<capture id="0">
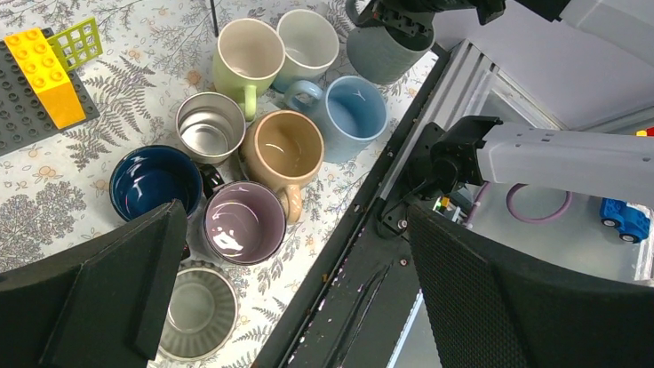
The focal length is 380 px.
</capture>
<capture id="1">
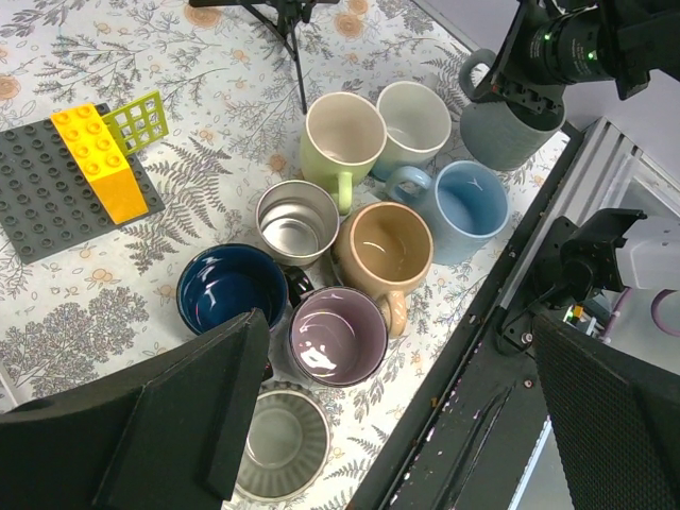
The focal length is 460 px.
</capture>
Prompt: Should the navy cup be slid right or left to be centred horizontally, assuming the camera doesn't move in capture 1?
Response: Right

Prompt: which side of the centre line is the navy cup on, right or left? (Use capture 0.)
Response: Left

